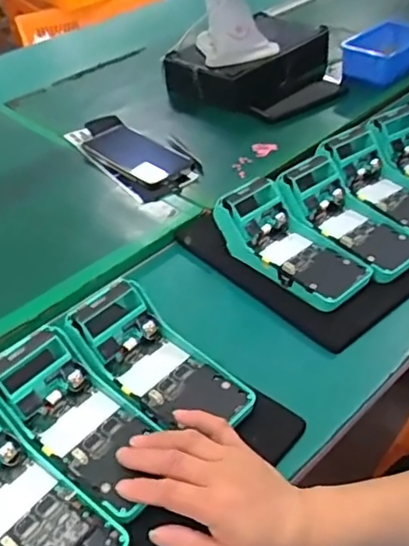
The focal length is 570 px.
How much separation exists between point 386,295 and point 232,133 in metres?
0.384

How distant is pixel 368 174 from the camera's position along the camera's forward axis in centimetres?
70.0

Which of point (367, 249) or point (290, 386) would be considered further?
point (367, 249)

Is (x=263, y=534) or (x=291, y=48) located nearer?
(x=263, y=534)

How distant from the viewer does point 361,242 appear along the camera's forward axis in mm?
620

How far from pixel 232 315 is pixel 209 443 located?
7.15 inches

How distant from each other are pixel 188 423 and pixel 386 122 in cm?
46.2

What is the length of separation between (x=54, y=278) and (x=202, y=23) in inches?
18.97

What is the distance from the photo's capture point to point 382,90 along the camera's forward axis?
0.906m

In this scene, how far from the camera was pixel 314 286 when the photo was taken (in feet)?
1.886

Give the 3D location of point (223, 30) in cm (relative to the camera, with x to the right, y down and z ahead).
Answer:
(2.9, -37.3, 91.1)

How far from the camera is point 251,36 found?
2.967 feet

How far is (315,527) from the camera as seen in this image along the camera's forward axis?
39.3cm

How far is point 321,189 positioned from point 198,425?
1.092 ft

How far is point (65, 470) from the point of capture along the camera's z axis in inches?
17.25

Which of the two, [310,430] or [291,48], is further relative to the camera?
[291,48]

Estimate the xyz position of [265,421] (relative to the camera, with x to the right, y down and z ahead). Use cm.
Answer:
(5.2, 12.7, 48.2)

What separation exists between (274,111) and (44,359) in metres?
0.628

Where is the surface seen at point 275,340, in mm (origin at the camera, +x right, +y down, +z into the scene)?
(69, 66, 551)

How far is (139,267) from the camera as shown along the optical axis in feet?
2.120

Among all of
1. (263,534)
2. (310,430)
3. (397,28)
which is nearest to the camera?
(263,534)

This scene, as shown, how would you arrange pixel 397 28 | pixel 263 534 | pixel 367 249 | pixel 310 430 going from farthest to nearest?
pixel 397 28
pixel 367 249
pixel 310 430
pixel 263 534

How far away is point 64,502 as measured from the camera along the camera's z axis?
0.422 metres
